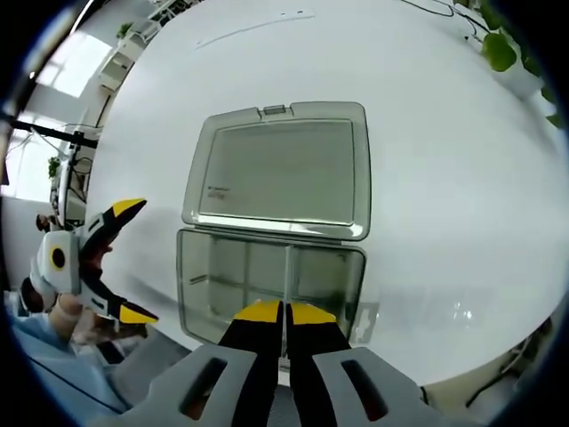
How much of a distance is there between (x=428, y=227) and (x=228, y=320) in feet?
0.776

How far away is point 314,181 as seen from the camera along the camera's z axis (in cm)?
14.6

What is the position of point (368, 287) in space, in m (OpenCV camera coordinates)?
(0.077, 0.065, 0.154)

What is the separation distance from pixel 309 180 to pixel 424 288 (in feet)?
0.501

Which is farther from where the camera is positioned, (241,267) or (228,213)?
(241,267)

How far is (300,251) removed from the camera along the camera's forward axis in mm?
172

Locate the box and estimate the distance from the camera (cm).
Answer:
[214, 268], 19.6 cm

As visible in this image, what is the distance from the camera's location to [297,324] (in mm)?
80

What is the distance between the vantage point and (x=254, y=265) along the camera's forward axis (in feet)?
0.602

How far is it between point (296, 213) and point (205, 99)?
0.225 metres

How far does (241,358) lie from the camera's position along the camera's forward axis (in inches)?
1.97

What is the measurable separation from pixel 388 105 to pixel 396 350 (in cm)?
26.4

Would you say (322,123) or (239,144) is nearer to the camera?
(322,123)

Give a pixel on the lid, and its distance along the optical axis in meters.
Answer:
(280, 170), 0.154 meters

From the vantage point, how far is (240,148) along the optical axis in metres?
0.167

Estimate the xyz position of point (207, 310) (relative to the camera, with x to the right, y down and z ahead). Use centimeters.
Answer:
(-9.4, 11.2, 19.7)

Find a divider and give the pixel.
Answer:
[286, 271]

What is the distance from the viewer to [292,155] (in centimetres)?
15.2

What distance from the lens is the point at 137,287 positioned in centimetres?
24.9

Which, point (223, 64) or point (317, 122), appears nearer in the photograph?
point (317, 122)
